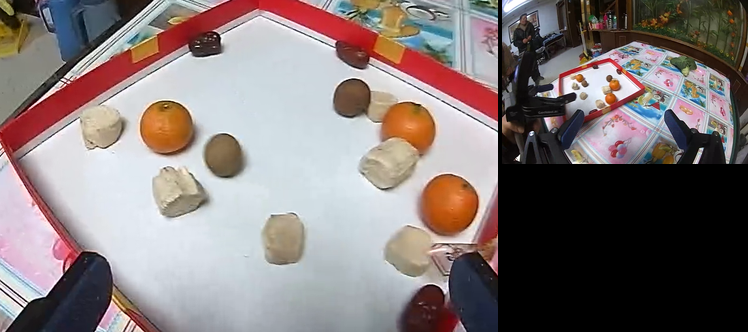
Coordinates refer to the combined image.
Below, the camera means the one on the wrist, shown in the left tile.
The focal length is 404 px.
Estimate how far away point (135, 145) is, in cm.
24.0
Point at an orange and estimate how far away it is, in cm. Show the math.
Location: (166, 125)
Edge pixels: (138, 127), (195, 127)
Span in pixels = 195 - 138 = 57 px
Actual span ≈ 3.3 cm
Distance = focal length × actual span / span in pixels = 404 × 3.3 / 57 = 23.4 cm
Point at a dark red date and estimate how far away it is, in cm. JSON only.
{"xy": [423, 312], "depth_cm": 16.4}
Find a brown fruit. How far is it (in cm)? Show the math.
Location: (223, 155)
Edge pixels: (211, 137), (236, 174)
Span in pixels = √((236 - 211)² + (174 - 137)²) = 45 px
Actual span ≈ 2.5 cm
Distance = focal length × actual span / span in pixels = 404 × 2.5 / 45 = 22.4 cm
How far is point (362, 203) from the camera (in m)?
0.223
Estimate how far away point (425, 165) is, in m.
0.247
